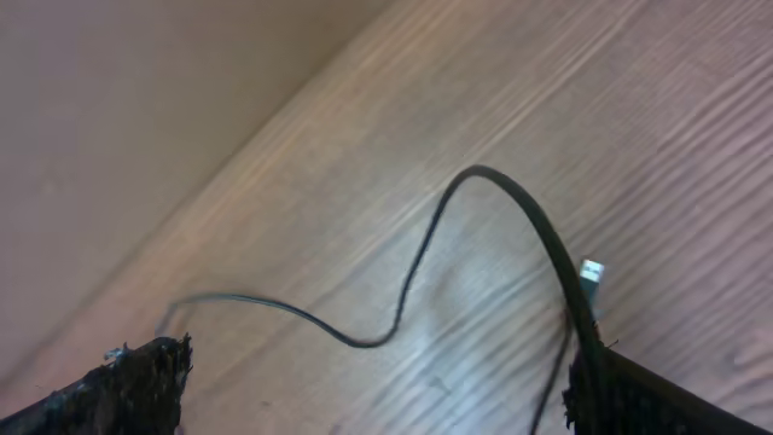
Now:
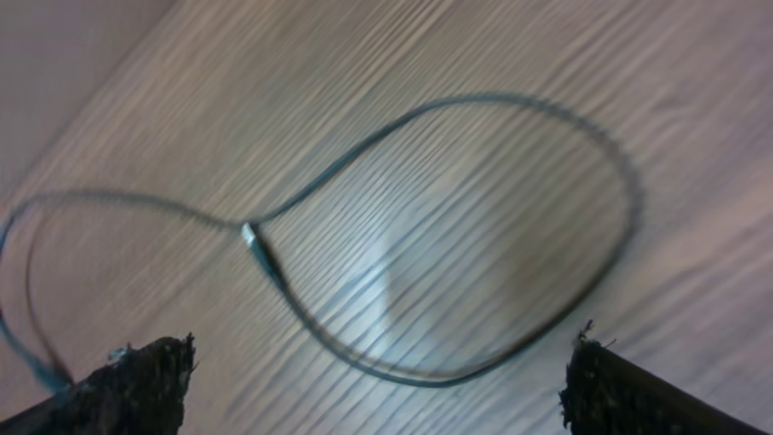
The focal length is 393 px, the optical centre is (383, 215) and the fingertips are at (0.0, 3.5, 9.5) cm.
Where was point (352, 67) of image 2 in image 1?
[499, 104]
